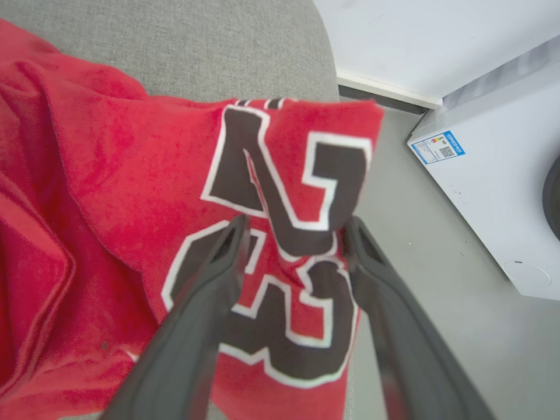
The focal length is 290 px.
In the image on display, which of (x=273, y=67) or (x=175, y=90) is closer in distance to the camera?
(x=175, y=90)

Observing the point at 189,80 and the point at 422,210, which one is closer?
the point at 189,80

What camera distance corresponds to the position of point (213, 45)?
0.641 feet

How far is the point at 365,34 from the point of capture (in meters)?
0.476

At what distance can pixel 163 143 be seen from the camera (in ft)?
0.464

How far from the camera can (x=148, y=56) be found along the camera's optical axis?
0.173 m

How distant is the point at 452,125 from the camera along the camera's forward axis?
600 mm

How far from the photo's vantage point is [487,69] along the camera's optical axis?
579 mm

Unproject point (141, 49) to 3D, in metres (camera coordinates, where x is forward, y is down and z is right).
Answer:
(0.172, -0.097, -0.084)

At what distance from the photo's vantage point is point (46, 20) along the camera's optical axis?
15.1cm

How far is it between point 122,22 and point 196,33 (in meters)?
0.044

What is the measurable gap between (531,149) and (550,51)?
0.184 m

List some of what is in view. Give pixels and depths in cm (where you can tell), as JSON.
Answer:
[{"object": "washer", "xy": [503, 193], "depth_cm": 62.3}, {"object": "floor", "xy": [444, 326]}]

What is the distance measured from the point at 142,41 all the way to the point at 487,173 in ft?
2.331

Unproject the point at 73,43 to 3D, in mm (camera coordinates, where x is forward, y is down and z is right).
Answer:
(155, -92, -114)

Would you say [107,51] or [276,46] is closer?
[107,51]

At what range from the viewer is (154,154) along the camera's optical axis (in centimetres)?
14.1

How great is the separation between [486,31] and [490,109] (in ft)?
0.460
